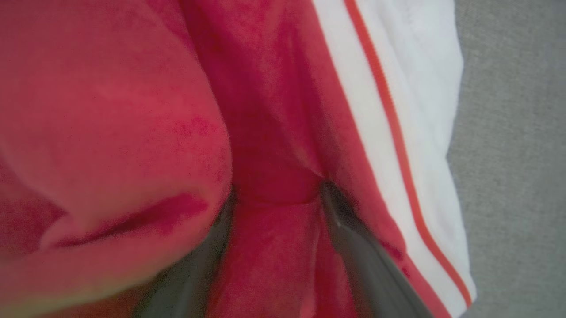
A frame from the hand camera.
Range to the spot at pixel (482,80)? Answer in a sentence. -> The z-distance from the camera to the spot at pixel (482,80) is 3.8 inches.
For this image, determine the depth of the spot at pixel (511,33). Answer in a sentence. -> The distance between the camera and the spot at pixel (511,33) comes out to 3.9 inches.
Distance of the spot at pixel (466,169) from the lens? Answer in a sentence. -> From where the picture was taken, the spot at pixel (466,169) is about 3.9 inches away.
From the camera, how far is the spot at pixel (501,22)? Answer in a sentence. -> Looking through the camera, the spot at pixel (501,22) is about 3.8 inches away.
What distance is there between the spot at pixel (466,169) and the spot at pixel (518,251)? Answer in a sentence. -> The actual distance between the spot at pixel (466,169) and the spot at pixel (518,251) is close to 2.5 inches.
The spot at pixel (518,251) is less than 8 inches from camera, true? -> yes
